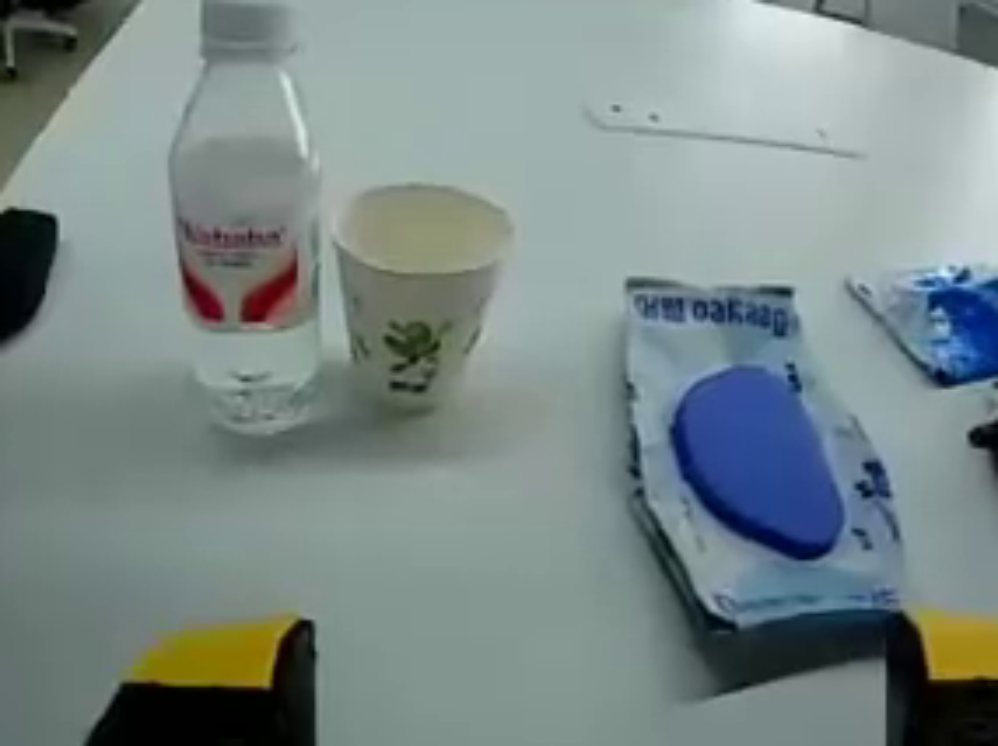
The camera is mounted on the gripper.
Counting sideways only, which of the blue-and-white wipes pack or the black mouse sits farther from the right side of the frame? The black mouse.
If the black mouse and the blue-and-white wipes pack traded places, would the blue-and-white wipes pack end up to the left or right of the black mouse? Left.
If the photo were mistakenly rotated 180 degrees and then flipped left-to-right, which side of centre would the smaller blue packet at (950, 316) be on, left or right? Right.
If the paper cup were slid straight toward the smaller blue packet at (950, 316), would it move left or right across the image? Right.
